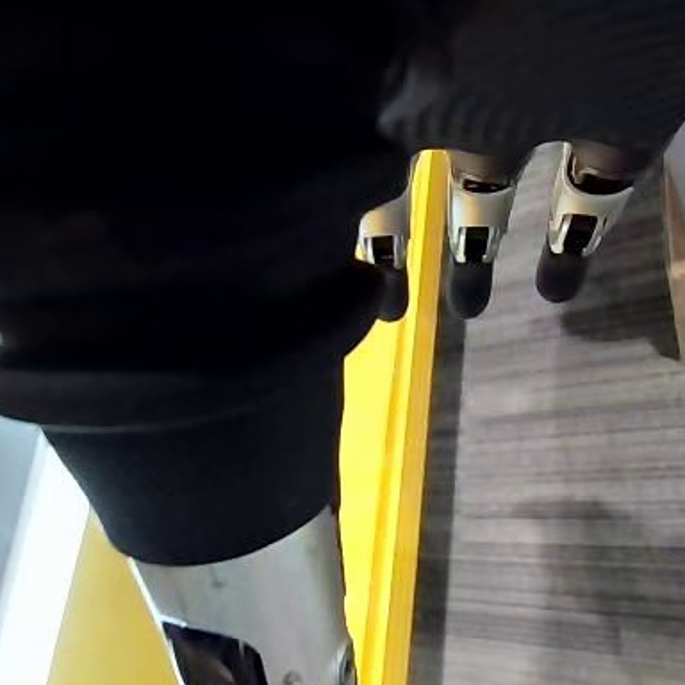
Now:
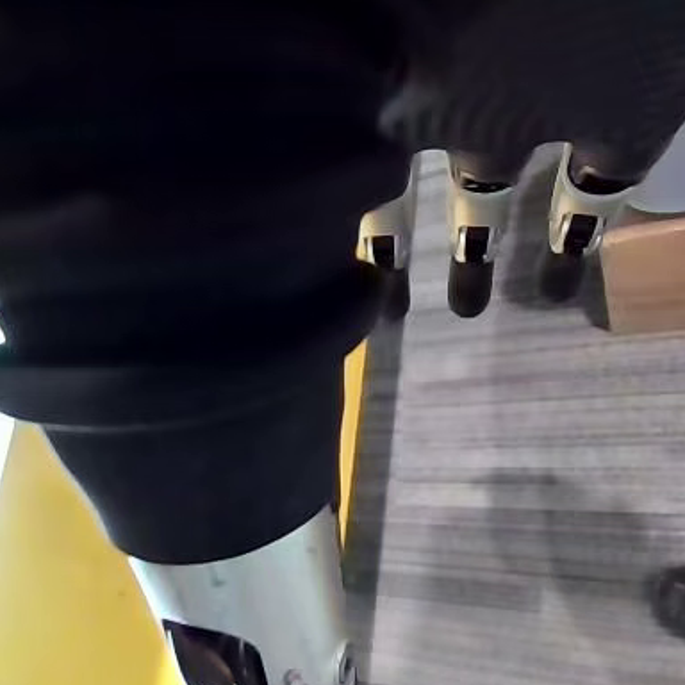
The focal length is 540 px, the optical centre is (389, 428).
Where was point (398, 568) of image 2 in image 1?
[466, 606]
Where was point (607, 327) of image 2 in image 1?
[677, 356]
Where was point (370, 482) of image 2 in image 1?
[434, 519]
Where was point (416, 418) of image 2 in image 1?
[479, 453]
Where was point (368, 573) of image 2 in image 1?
[435, 611]
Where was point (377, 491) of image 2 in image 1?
[442, 528]
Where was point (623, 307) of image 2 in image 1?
out of view
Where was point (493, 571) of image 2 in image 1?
[567, 610]
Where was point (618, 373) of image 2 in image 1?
out of view
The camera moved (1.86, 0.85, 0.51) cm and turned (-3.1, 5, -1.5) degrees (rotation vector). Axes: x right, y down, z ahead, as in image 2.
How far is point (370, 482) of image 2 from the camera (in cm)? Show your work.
In image 1: (434, 519)
Lens distortion: small
Without the rotation = (434, 519) rotated by (3.1, -5, 1.5) degrees = (385, 489)
Parallax in x = 385 - 370 = 15 px
Pixels from centre = 385 - 389 = -4 px
Depth = (focal length × move right - pixels from centre × move ahead) / parallax = (540 × 1.86 - (-4) × 0.51) / 15 = (1004.4 - (-2.04)) / 15 = 1006.44 / 15 = 67.1 cm
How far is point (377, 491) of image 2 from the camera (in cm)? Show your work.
In image 1: (442, 528)
Lens distortion: small
Without the rotation = (442, 528) rotated by (3.1, -5, 1.5) degrees = (392, 498)
Parallax in x = 392 - 377 = 15 px
Pixels from centre = 392 - 389 = 3 px
Depth = (focal length × move right - pixels from centre × move ahead) / parallax = (540 × 1.86 - 3 × 0.51) / 15 = (1004.4 - 1.53) / 15 = 1002.87 / 15 = 66.9 cm
